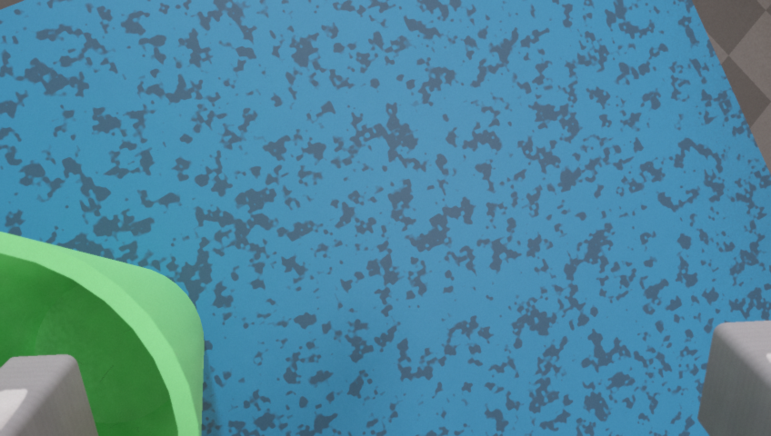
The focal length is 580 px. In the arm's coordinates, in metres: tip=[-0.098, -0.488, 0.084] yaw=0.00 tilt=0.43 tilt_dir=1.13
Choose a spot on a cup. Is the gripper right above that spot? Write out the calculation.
Cup: pixel (103, 337)
Spot straight below the gripper: (330, 302)
Error right in the image ≈ -0.068 m
Error up in the image ≈ -0.005 m
Image right, in the arm's axes = (cos(yaw), sin(yaw)) = (cos(0.00), sin(0.00)) = (1.000, 0.000)
Image up, in the arm's axes = (-sin(yaw), cos(yaw)) = (0.000, 1.000)
Move = error right · image right + error up · image up = -0.068 · (1.000, 0.000) + (-0.005) · (0.000, 1.000) = (-0.068, -0.005) m
New position = tip + move = (-0.098, -0.488) + (-0.068, -0.005) = (-0.166, -0.493) m
Distance to move = √((-0.068)² + (-0.005)²) = 0.068 m
Lined up (within 0.02 m)? 0.068 ≥ 0.02, so no
